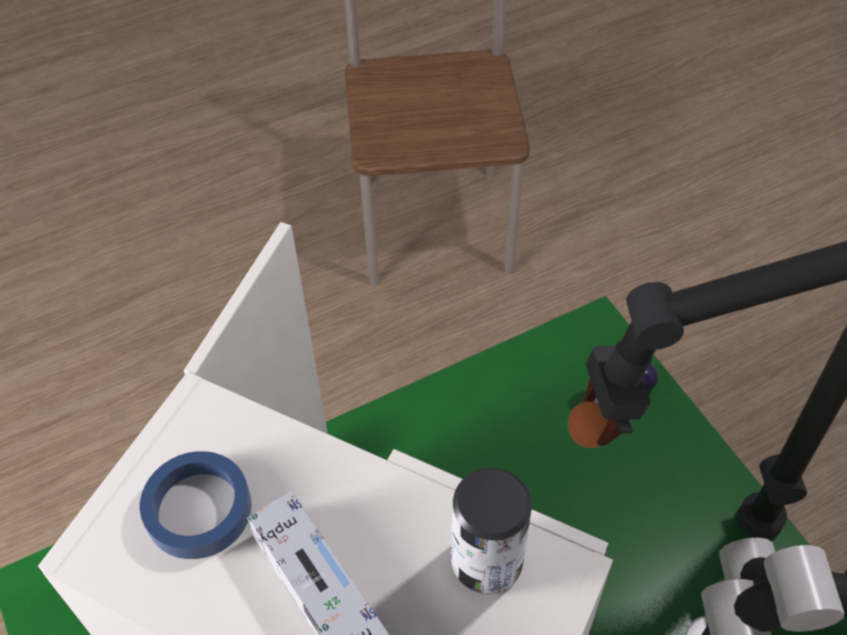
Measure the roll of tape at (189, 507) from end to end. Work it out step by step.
Physical span ≈ 10.0 cm
Endpoints: (146, 529), (245, 480)
Apparent span = sqrt((245 - 146)^2 + (529 - 480)^2) = 110 px
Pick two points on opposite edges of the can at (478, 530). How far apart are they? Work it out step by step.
Physical span ≈ 6.3 cm
Endpoints: (451, 529), (527, 532)
Apparent span = sqrt((527 - 451)^2 + (532 - 529)^2) = 76 px
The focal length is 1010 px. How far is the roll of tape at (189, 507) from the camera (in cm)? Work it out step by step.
Distance = focal length * physical span / apparent span = 1010 * 10.0 / 110 = 91.8 cm
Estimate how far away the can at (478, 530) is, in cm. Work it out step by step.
Distance = focal length * physical span / apparent span = 1010 * 6.3 / 76 = 83.7 cm
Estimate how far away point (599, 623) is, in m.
1.617
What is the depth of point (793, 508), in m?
2.403
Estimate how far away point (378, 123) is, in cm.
255.3
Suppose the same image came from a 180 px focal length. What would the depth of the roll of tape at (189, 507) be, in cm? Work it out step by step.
Distance = focal length * physical span / apparent span = 180 * 10.0 / 110 = 16.4 cm
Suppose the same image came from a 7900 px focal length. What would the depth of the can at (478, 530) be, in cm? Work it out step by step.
Distance = focal length * physical span / apparent span = 7900 * 6.3 / 76 = 654.9 cm
